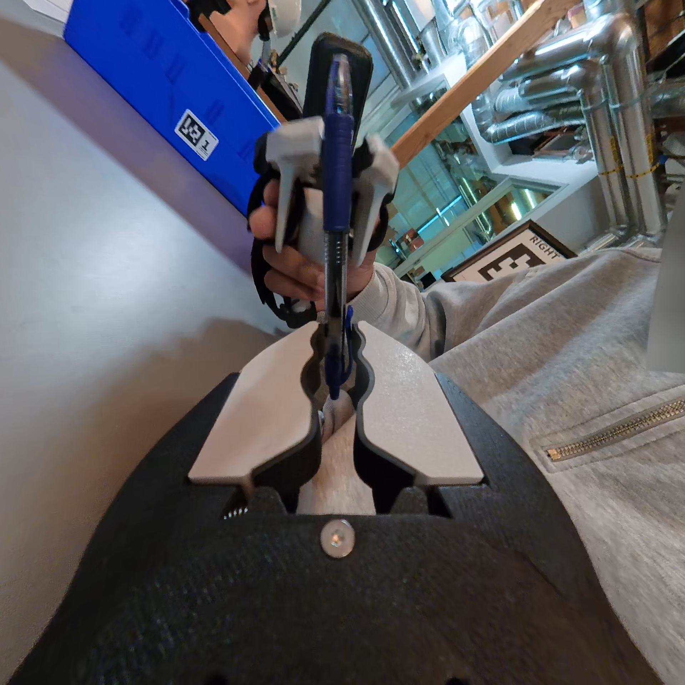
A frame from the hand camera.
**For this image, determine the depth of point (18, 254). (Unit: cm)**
12.9 centimeters.

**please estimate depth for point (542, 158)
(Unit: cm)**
325.9 centimeters.

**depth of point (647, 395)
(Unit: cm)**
20.6 centimeters.

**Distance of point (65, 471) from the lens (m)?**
0.098 meters.

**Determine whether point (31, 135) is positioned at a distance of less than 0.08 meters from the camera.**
No.

